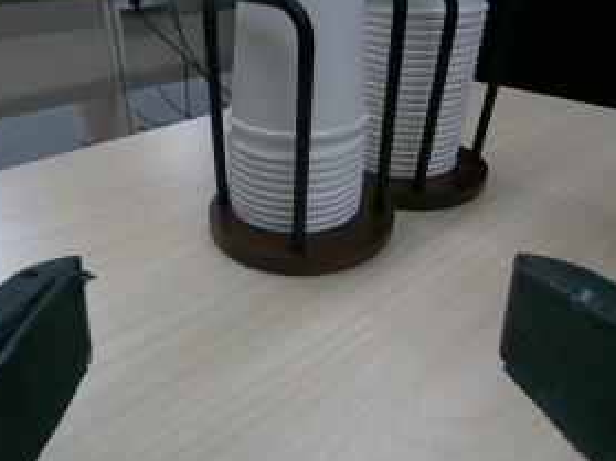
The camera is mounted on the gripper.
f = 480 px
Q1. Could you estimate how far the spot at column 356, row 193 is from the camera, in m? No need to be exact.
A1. approximately 0.26 m

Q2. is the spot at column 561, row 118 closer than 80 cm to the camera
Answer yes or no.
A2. yes

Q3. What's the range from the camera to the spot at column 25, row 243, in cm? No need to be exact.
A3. approximately 26 cm

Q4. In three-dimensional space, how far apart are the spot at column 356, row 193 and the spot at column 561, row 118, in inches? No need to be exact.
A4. approximately 12 in

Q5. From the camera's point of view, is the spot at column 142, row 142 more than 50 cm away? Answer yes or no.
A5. no

